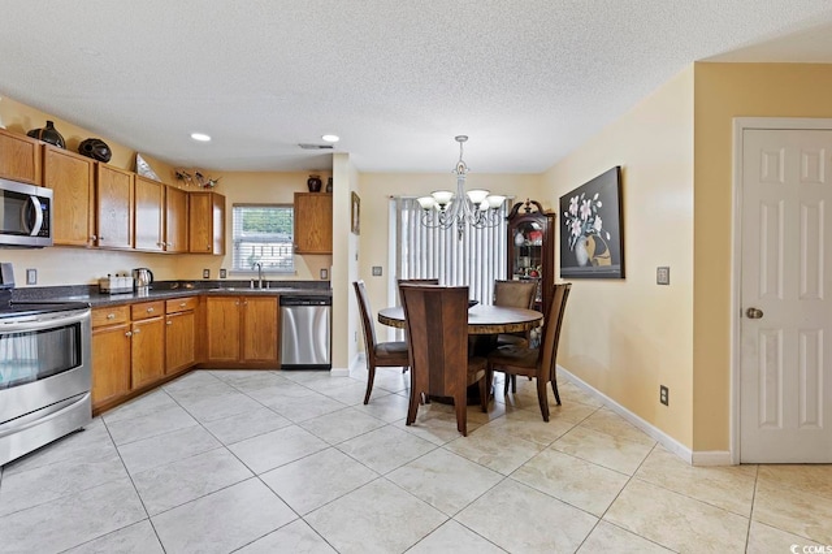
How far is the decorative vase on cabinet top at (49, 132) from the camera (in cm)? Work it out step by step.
Opposite edges: (26, 133), (66, 146)
Physical size: about 33.5 cm
Size in the image = sqrt((66 - 26)^2 + (146 - 133)^2) = 42 px
Focal length: about 370 px
Depth = focal length * physical size / size in the image = 370 * 33.5 / 42 = 295.1 cm
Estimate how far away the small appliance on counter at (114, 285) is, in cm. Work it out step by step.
Opposite edges: (98, 285), (134, 285)
Physical size: about 35.9 cm
Size in the image = 134 - 98 = 36 px
Depth = focal length * physical size / size in the image = 370 * 35.9 / 36 = 369.0 cm
